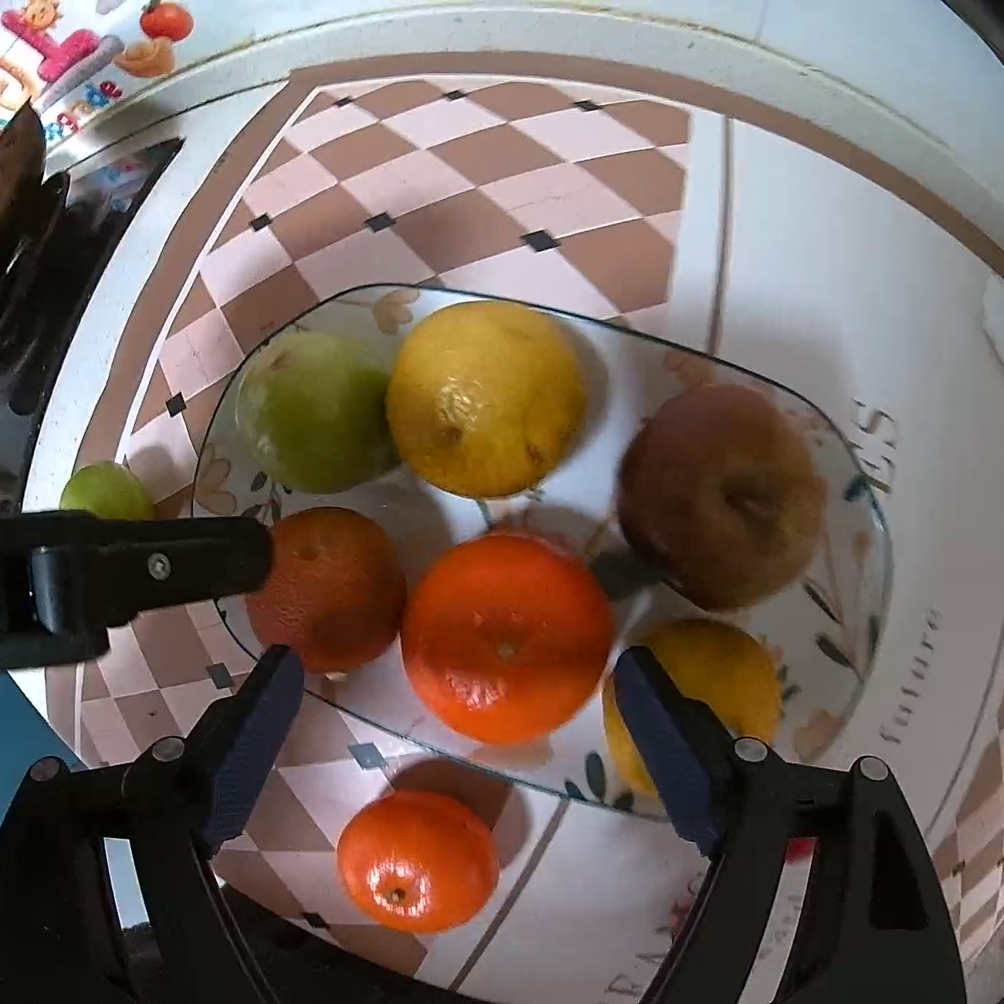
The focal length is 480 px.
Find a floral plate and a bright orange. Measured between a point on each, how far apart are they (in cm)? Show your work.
Floral plate: at (863, 541), depth ~ 12.7 cm
Bright orange: at (507, 636), depth ~ 12.1 cm
Gap across the image ~ 13.7 cm
Depth gap = 12.7 - 12.1 = 0.6 cm
Straight-line distance = sqrt(gap across the image**2 + depth gap**2) = sqrt(13.7**2 + 0.6**2) = 13.7 cm
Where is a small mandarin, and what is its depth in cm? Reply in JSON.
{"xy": [418, 862], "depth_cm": 13.3}
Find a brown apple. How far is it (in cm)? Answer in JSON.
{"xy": [722, 494], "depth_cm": 10.6}
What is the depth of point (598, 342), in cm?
15.4
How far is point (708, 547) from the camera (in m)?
0.11
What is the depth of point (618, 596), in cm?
16.3
